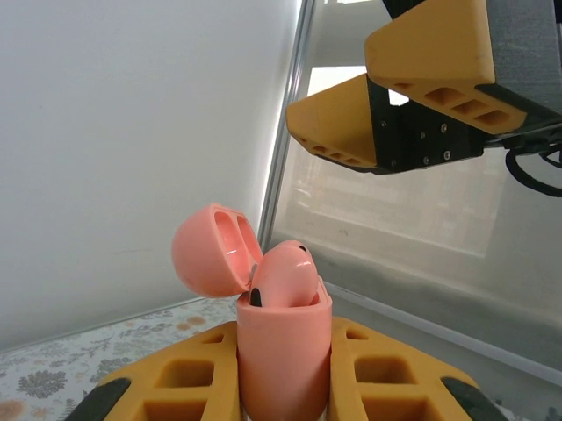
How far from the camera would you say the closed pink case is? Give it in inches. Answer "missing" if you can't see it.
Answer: missing
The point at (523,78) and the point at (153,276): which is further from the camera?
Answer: point at (153,276)
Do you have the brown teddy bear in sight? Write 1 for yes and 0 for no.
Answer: 0
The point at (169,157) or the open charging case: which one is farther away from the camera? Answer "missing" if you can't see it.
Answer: point at (169,157)
